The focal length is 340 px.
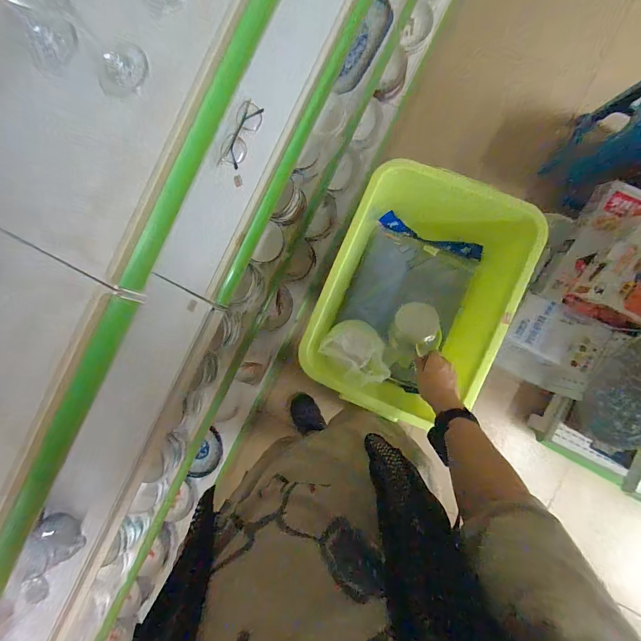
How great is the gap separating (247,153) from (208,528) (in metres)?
0.663

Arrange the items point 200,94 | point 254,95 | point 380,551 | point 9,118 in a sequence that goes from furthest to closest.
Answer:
point 254,95
point 9,118
point 200,94
point 380,551

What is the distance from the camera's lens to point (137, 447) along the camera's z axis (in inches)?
29.01

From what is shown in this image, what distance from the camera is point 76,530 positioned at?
0.732m

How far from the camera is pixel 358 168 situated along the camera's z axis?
126.4cm

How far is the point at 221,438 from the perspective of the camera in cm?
129.1

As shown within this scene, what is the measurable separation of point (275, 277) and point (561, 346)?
0.959 meters

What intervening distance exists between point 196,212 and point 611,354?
122.0 centimetres

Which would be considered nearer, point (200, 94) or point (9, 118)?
point (200, 94)

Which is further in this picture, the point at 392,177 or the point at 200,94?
the point at 392,177

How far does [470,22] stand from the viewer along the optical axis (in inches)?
53.23

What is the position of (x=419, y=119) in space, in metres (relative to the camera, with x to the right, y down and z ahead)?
(0.459, -0.939, 1.581)

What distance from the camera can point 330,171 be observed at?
1.002 metres

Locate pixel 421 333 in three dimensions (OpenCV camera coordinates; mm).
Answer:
(216, 28, 729)

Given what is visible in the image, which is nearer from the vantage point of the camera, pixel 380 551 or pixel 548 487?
pixel 380 551

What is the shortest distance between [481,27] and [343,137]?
940 mm

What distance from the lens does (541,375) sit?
1.226 metres

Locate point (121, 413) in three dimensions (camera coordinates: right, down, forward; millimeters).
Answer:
(-428, 199, 729)

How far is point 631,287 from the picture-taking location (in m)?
0.916

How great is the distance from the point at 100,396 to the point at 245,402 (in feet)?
2.154

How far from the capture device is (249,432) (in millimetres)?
1419

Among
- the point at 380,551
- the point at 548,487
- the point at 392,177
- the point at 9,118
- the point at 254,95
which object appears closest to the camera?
the point at 380,551

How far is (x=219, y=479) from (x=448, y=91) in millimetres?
1904
